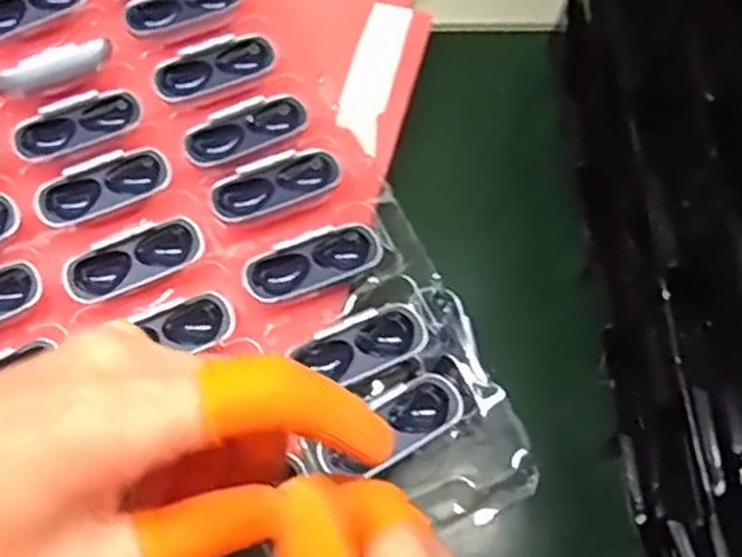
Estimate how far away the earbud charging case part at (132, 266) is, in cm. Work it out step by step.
Endpoints: (67, 287), (200, 236)
Actual span: about 6.2 cm
Apparent span = sqrt((200 - 67)^2 + (287 - 236)^2) = 142 px
Focal length: about 780 px
Distance = focal length * actual span / apparent span = 780 * 6.2 / 142 = 34.1 cm
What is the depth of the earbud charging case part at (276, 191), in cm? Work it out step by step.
Endpoints: (214, 210), (337, 162)
Actual span: about 5.9 cm
Apparent span = sqrt((337 - 214)^2 + (210 - 162)^2) = 132 px
Distance = focal length * actual span / apparent span = 780 * 5.9 / 132 = 34.9 cm
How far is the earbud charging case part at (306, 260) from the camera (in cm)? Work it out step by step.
Endpoints: (247, 287), (379, 242)
Actual span: about 6.0 cm
Apparent span = sqrt((379 - 247)^2 + (287 - 242)^2) = 139 px
Distance = focal length * actual span / apparent span = 780 * 6.0 / 139 = 33.7 cm
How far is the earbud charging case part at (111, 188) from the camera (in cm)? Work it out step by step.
Endpoints: (38, 208), (166, 165)
Actual span: about 6.1 cm
Apparent span = sqrt((166 - 38)^2 + (208 - 165)^2) = 135 px
Distance = focal length * actual span / apparent span = 780 * 6.1 / 135 = 35.2 cm
